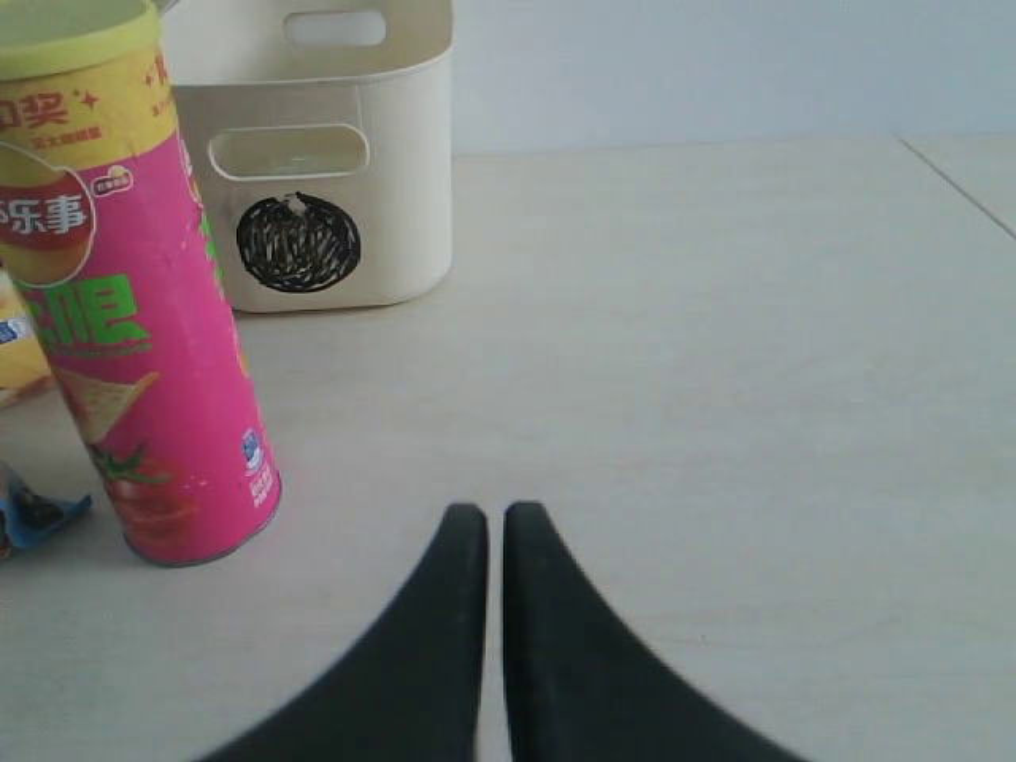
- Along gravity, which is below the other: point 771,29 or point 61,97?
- point 771,29
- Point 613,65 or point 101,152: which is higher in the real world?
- point 101,152
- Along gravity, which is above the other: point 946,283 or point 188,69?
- point 188,69
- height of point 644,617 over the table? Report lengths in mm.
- approximately 0 mm
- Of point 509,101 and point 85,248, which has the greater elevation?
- point 85,248
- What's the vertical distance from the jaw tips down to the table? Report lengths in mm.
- approximately 164 mm
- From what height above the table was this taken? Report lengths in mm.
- approximately 261 mm
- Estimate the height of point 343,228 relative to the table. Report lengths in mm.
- approximately 59 mm
